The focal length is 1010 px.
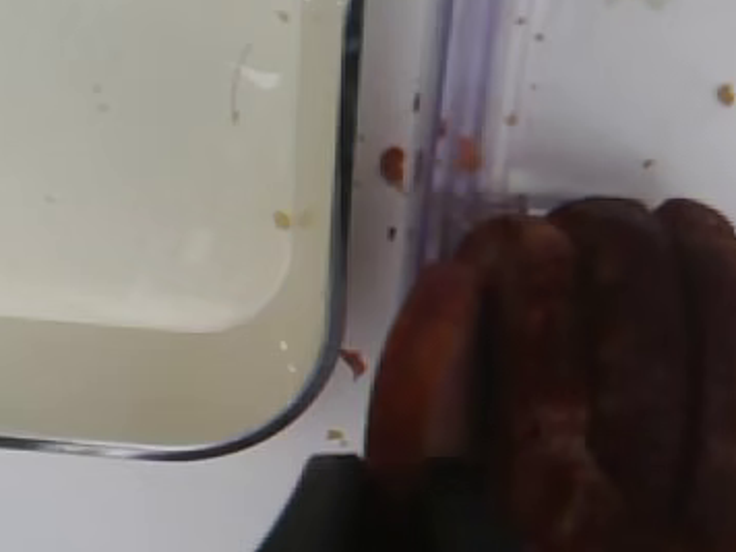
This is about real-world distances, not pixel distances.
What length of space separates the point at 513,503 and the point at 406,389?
26 mm

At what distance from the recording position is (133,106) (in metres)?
0.167

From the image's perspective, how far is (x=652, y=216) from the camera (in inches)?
5.64

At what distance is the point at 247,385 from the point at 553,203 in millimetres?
61

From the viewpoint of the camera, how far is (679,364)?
127mm

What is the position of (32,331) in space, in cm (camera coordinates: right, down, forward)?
(-6.1, 1.0, 18.6)

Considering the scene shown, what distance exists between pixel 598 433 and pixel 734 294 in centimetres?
2.6

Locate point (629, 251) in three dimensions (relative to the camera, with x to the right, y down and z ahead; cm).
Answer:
(3.5, -0.3, 13.5)

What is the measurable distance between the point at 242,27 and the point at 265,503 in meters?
0.099

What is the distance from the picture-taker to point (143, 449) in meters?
0.170

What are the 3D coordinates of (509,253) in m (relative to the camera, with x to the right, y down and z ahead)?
(0.020, -0.003, 0.138)

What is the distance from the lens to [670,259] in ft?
0.446

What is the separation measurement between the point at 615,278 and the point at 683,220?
0.056 feet

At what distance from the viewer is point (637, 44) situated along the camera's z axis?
0.520ft

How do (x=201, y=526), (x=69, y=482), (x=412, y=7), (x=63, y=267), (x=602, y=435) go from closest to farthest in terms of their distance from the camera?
(x=201, y=526), (x=602, y=435), (x=412, y=7), (x=63, y=267), (x=69, y=482)

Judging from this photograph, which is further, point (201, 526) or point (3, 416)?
point (3, 416)

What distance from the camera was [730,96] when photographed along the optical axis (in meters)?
0.162

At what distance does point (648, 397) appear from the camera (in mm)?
126

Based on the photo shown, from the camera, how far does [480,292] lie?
0.134 metres

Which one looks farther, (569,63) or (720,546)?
(569,63)

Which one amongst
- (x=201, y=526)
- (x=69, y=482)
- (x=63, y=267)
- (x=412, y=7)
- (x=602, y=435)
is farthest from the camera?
(x=69, y=482)

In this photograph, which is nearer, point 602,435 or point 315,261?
point 602,435

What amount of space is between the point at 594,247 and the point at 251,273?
68 mm
